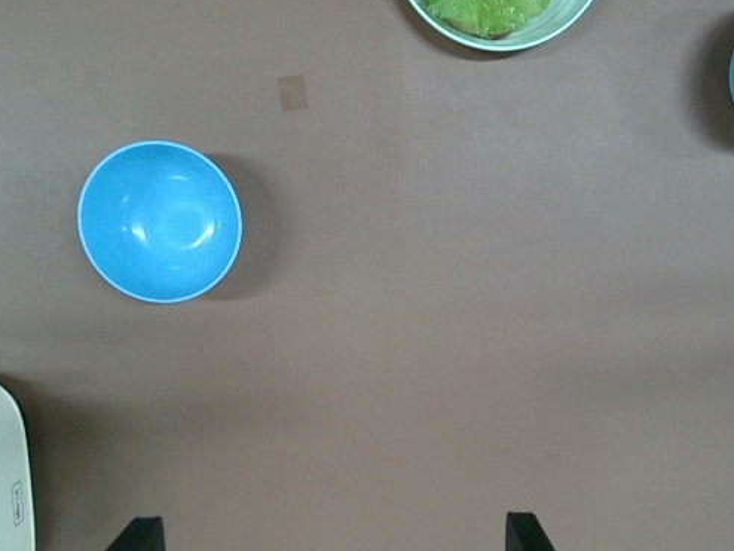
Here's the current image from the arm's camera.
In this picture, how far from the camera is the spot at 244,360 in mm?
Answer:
Approx. 558 millimetres.
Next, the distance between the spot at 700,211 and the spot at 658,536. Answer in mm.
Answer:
Approx. 349 millimetres.
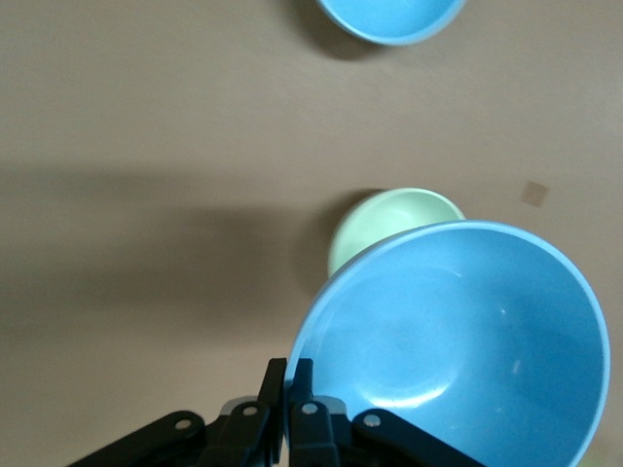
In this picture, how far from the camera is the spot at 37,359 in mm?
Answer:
Approx. 346 millimetres.
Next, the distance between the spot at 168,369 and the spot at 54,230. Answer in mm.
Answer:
Approx. 169 millimetres.
